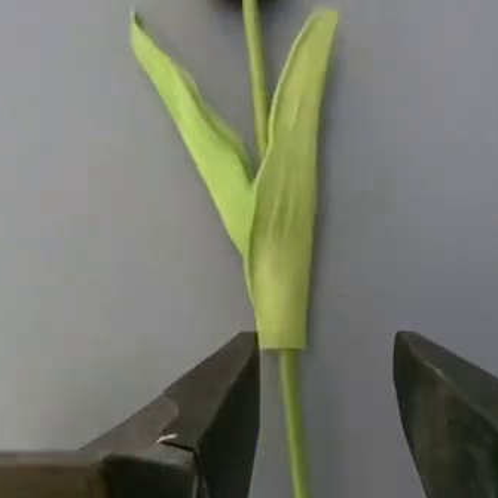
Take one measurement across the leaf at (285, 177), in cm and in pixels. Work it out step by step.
Physical span ≈ 1.7 cm
Endpoints: (258, 175), (316, 181)
Span in the image = √((316 - 258)² + (181 - 175)²) = 58 px
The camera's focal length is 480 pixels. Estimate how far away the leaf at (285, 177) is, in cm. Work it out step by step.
Depth = focal length · physical span / span in the image = 480 · 1.7 / 58 = 14.1 cm
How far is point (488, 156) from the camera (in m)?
0.154
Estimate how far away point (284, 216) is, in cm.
13.1
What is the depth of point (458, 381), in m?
0.079
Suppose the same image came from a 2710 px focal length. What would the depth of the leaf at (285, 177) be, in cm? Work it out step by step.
Depth = focal length · physical span / span in the image = 2710 · 1.7 / 58 = 79.4 cm
